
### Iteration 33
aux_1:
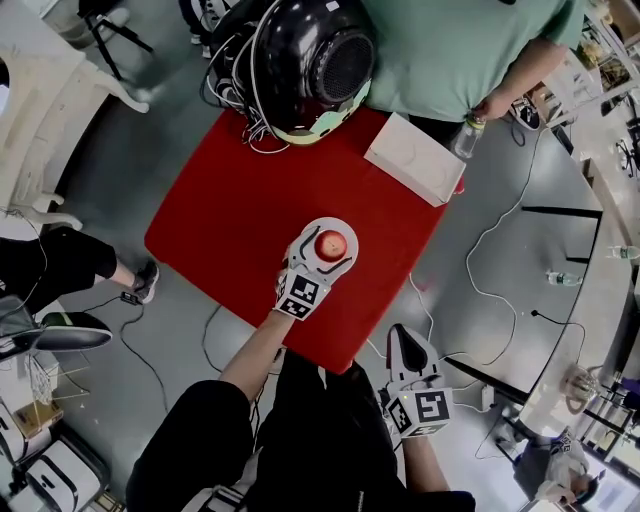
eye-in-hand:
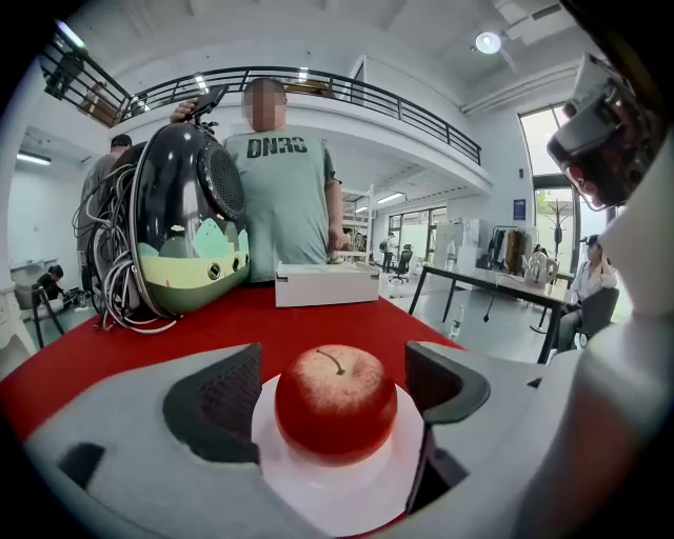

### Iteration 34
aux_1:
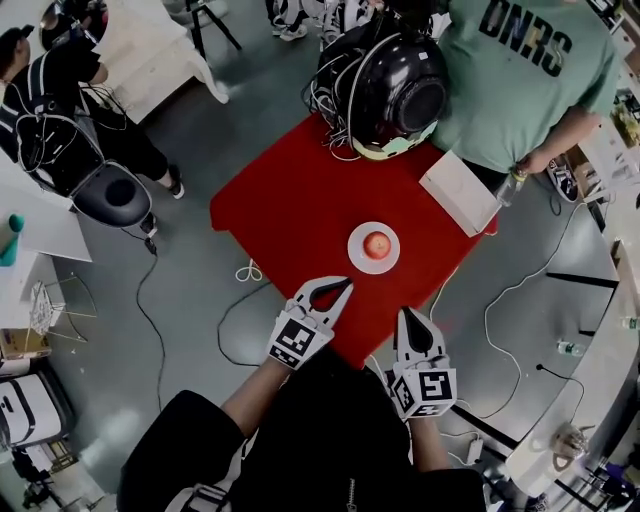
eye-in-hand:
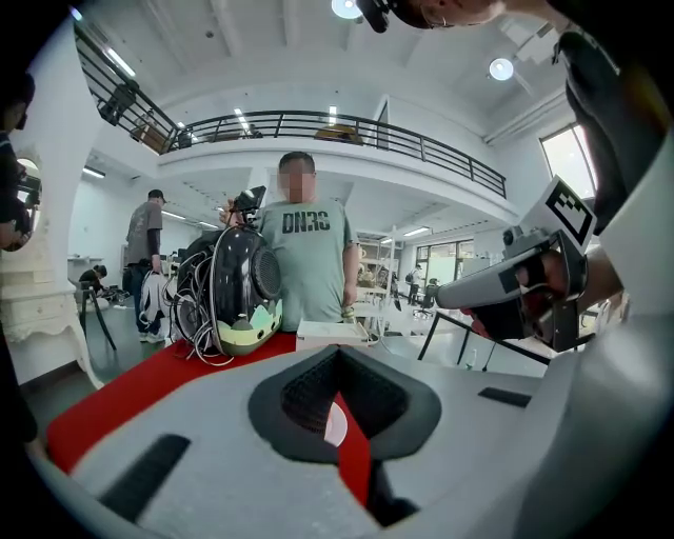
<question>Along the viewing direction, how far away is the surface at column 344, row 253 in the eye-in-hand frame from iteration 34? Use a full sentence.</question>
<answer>The estimated depth of the surface at column 344, row 253 in the eye-in-hand frame from iteration 34 from the camera is 86 centimeters.</answer>
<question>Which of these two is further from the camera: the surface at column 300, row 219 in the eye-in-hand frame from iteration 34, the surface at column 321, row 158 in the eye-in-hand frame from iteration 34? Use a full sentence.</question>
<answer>Checking the surface at column 300, row 219 in the eye-in-hand frame from iteration 34 against the surface at column 321, row 158 in the eye-in-hand frame from iteration 34, the farther from the camera turns out to be the surface at column 321, row 158 in the eye-in-hand frame from iteration 34.</answer>
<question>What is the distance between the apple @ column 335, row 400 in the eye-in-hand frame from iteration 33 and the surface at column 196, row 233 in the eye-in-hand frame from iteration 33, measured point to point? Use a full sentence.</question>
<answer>In the real scene, the apple @ column 335, row 400 in the eye-in-hand frame from iteration 33 and the surface at column 196, row 233 in the eye-in-hand frame from iteration 33 are separated by 29 centimeters, point to point.</answer>
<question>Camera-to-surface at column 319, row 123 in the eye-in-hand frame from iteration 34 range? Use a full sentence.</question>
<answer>Seen from the camera, the surface at column 319, row 123 in the eye-in-hand frame from iteration 34 lies at a depth of 224 centimeters.</answer>
